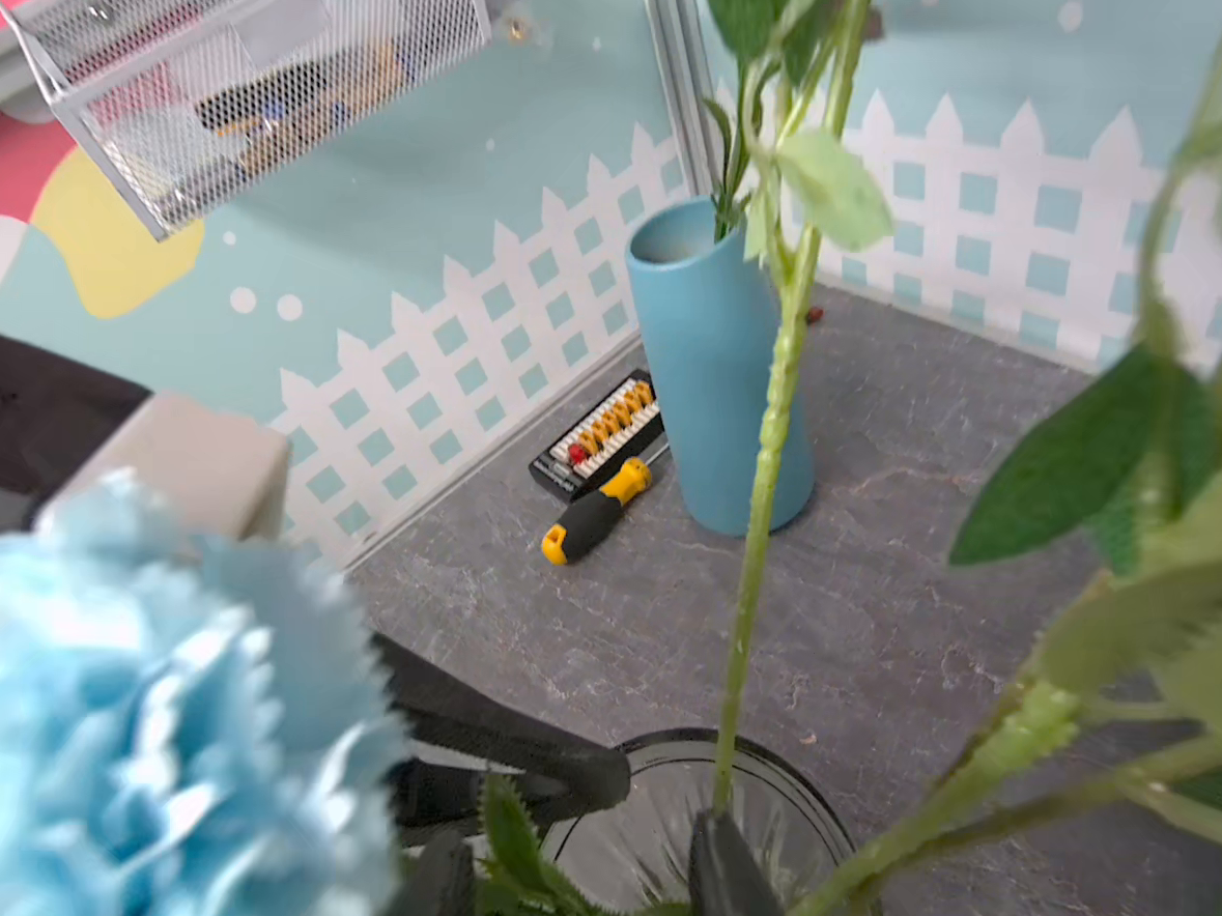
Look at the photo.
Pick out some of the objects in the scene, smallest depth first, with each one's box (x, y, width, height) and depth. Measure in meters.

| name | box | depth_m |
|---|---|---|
| blue vase | [626, 197, 188, 340] | 0.406 |
| yellow black screwdriver | [541, 436, 126, 130] | 0.554 |

